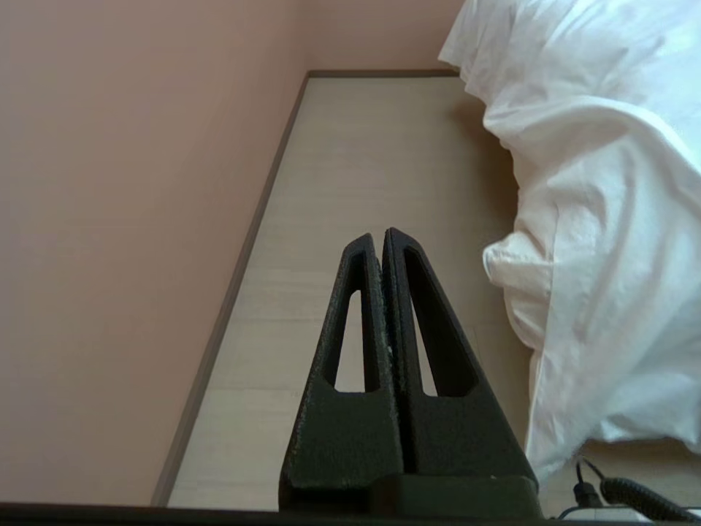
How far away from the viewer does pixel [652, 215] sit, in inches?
21.8 in
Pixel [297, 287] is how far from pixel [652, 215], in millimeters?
800 mm
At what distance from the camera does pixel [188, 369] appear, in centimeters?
86.4 cm
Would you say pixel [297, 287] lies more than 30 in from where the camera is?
Yes
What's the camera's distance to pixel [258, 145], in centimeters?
144.2 cm
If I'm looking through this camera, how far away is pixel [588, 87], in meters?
0.741 m
